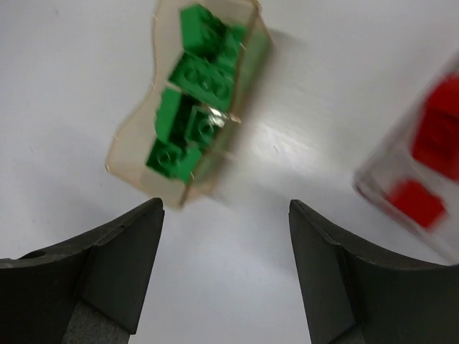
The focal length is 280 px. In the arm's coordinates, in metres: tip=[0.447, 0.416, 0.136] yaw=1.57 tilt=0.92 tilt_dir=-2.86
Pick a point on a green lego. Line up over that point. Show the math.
Green lego: at (203, 30)
Where the gripper would land: (273, 191)
Offset right in the image ≈ -0.042 m
Offset up in the image ≈ 0.127 m
Image right, in the arm's axes = (cos(yaw), sin(yaw)) = (cos(1.57), sin(1.57)) = (0.001, 1.000)
Image up, in the arm's axes = (-sin(yaw), cos(yaw)) = (-1.000, 0.001)
Move = offset right × image right + offset up × image up = -0.042 × (0.001, 1.000) + 0.127 × (-1.000, 0.001) = (-0.127, -0.042) m
Goal = tip + move = (0.447, 0.416) + (-0.127, -0.042) = (0.320, 0.374) m
Length of the move = √((-0.127)² + (-0.042)²) = 0.134 m
Lined up already (within 0.02 m)? 0.134 ≥ 0.02, so no
